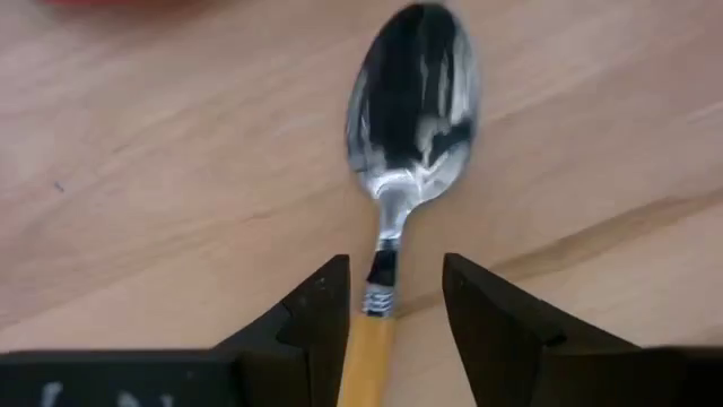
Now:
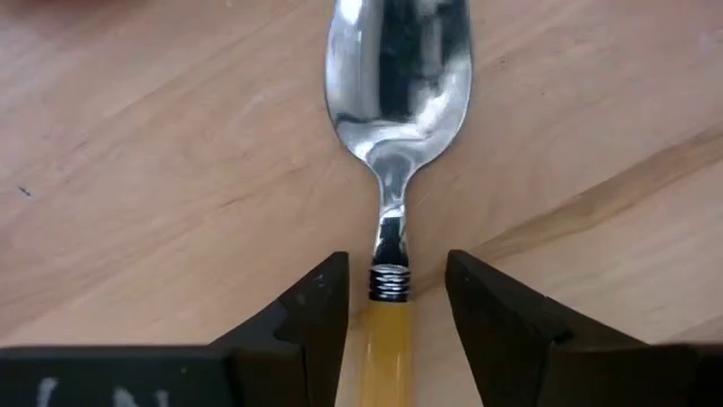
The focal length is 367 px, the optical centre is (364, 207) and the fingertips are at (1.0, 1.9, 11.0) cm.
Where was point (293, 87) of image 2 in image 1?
[320, 120]
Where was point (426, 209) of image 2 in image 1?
[422, 242]
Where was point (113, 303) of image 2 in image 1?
[137, 297]
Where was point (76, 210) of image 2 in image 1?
[107, 209]
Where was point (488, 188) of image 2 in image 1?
[479, 228]
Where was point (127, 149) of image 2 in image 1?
[160, 158]
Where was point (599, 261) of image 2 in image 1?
[570, 296]
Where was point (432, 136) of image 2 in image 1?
[435, 176]
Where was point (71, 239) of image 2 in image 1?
[101, 235]
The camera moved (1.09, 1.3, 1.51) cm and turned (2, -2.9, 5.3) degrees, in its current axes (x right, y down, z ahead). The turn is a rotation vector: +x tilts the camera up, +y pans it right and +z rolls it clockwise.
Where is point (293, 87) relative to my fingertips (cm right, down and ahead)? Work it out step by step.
In image 1: (320, 120)
Lens distortion: small
With the camera's turn undone = (320, 120) rotated by (-2, 2.9, -5.3) degrees = (332, 137)
Parallax in y = 137 - 87 = 50 px
Pixels from centre = 137 - 207 = -70 px
Depth = (focal length * move down - pixels from centre * move ahead) / parallax = (367 * 1.3 - (-70) * 1.51) / 50 = (477.1 - (-105.7)) / 50 = 582.8 / 50 = 11.7 cm
Right of the camera = (x - centre x) * depth / focal length = (293 - 364) * 11.7 / 367 = -2.3 cm
Down from the camera = (y - centre y) * depth / focal length = (87 - 207) * 11.7 / 367 = -3.8 cm
From the fingertips = (right, down, depth) - fingertips = (-2.3, -3.8, 11.7) - (1.0, 1.9, 11.0) = (-3.3, -5.7, 0.7) cm
Would the fingertips close on that exact spot? no
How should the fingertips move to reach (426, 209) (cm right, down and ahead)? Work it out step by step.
In image 1: (422, 242)
Lens distortion: small
With the camera's turn undone = (422, 242) rotated by (-2, 2.9, -5.3) degrees = (445, 249)
Parallax in y = 249 - 209 = 40 px
Pixels from centre = 249 - 207 = 42 px
Depth = (focal length * move down - pixels from centre * move ahead) / parallax = (367 * 1.3 - 42 * 1.51) / 40 = (477.1 - 63.42) / 40 = 413.68 / 40 = 10.3 cm
Right of the camera = (x - centre x) * depth / focal length = (426 - 364) * 10.3 / 367 = 1.7 cm
Down from the camera = (y - centre y) * depth / focal length = (209 - 207) * 10.3 / 367 = 0.1 cm
From the fingertips = (right, down, depth) - fingertips = (1.7, 0.1, 10.3) - (1.0, 1.9, 11.0) = (0.7, -1.8, -0.7) cm
Would the fingertips close on that exact spot? no
